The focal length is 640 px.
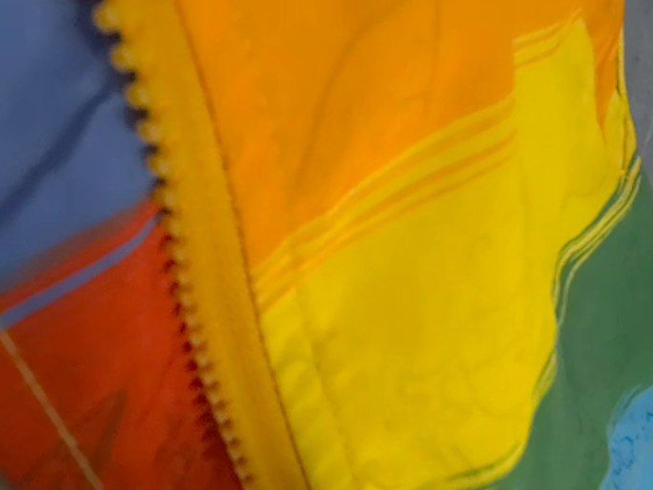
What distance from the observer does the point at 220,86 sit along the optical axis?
0.070m

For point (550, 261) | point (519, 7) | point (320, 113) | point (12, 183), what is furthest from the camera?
point (550, 261)

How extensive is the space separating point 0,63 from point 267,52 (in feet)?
0.098

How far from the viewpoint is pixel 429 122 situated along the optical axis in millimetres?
105

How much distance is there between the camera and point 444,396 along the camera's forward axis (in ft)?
0.385

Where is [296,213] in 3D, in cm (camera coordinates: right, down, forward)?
(-0.4, -0.4, 8.3)

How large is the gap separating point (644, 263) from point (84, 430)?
190 mm

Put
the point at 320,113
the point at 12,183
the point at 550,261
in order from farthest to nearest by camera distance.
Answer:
the point at 550,261, the point at 320,113, the point at 12,183

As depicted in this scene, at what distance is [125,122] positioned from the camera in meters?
0.064

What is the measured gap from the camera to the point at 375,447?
10.4 cm

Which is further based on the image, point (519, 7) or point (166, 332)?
point (519, 7)

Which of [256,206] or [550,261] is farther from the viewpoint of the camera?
[550,261]

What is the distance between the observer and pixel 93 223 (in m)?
0.064

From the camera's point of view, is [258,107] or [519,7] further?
[519,7]

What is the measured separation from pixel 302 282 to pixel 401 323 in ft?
0.084

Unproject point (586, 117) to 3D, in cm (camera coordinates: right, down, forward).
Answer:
(6.5, -3.0, 17.0)

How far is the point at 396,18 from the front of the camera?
0.307 ft

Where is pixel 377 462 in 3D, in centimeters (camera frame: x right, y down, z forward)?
(0.8, 3.4, 10.4)

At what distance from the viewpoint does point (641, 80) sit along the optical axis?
27.1 centimetres

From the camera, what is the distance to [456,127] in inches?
4.37

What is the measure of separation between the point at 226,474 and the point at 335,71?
0.172ft

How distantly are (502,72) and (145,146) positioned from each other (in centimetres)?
8.0

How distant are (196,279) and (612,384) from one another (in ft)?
0.510
